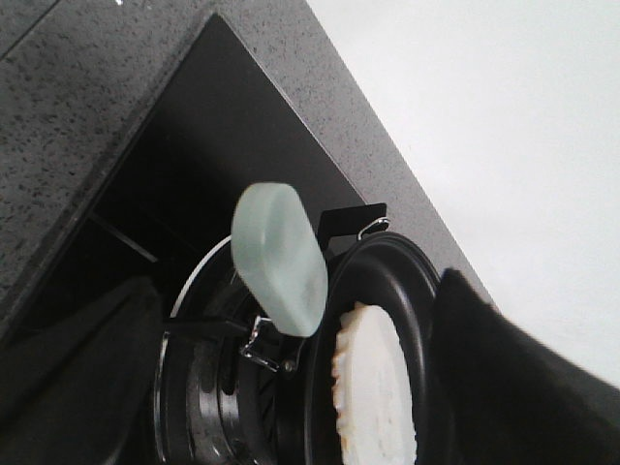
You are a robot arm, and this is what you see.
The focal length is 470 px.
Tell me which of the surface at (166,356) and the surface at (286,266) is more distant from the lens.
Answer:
surface at (166,356)
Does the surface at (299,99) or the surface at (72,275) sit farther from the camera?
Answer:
surface at (299,99)
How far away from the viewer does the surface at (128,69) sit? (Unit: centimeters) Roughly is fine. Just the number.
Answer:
24
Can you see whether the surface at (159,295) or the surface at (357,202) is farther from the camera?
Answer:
surface at (357,202)
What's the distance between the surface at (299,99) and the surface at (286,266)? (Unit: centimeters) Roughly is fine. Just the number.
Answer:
24
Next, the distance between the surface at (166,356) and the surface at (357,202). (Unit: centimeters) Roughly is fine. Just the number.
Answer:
23
